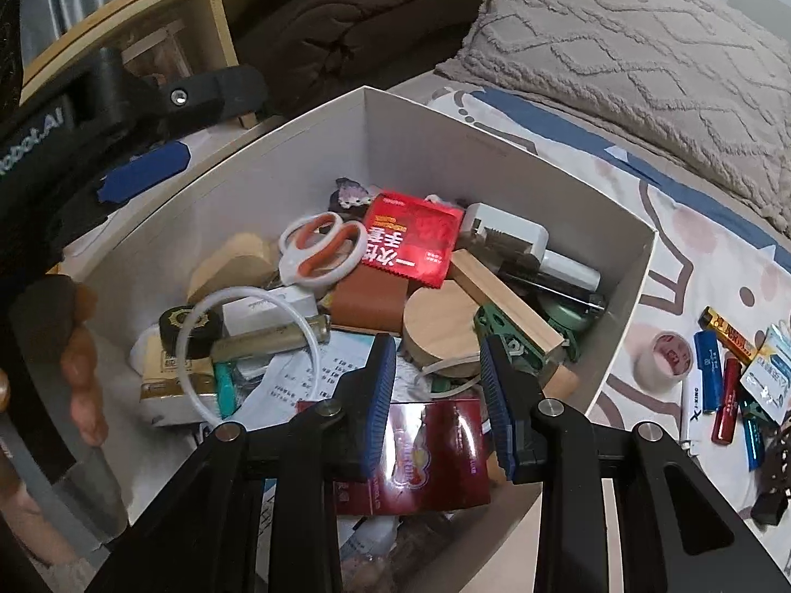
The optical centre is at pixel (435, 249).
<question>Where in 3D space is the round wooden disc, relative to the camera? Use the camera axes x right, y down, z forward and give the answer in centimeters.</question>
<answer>0.2, 3.9, 19.5</answer>
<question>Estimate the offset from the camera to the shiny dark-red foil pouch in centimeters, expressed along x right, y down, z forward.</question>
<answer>-1.1, 9.0, 13.1</answer>
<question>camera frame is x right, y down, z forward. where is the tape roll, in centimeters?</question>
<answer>17.8, 7.9, 21.7</answer>
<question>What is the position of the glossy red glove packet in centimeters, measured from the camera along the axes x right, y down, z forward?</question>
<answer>-1.7, -0.9, 22.2</answer>
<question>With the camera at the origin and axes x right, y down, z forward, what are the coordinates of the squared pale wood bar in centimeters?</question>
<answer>3.9, 2.3, 20.3</answer>
